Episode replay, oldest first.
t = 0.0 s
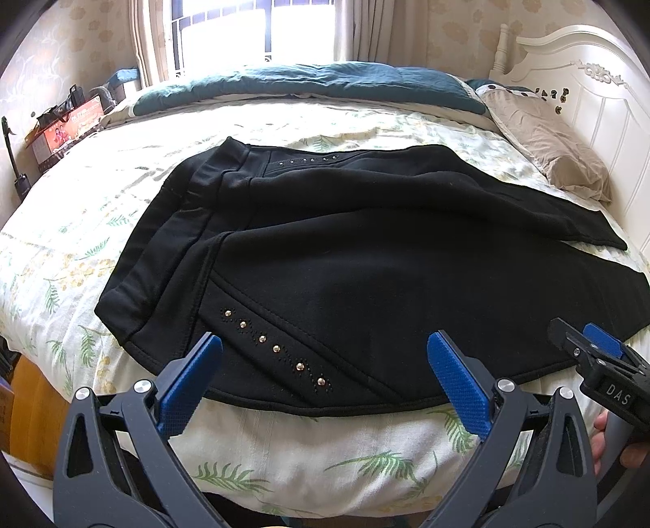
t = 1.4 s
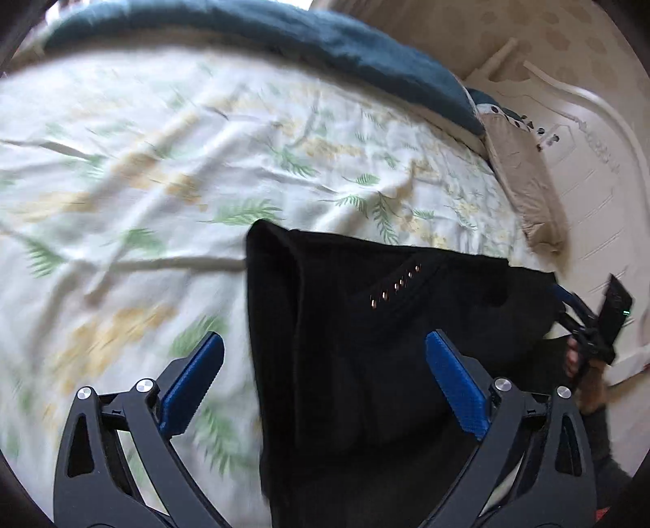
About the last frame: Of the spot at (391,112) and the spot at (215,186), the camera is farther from the spot at (391,112).
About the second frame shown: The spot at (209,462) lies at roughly 0.101 metres from the camera.
